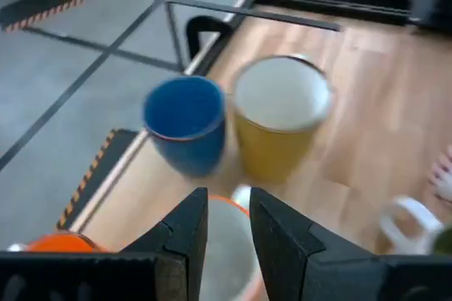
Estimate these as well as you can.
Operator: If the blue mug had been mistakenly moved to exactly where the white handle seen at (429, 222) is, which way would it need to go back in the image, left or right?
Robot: left
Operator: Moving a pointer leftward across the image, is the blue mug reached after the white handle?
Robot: yes
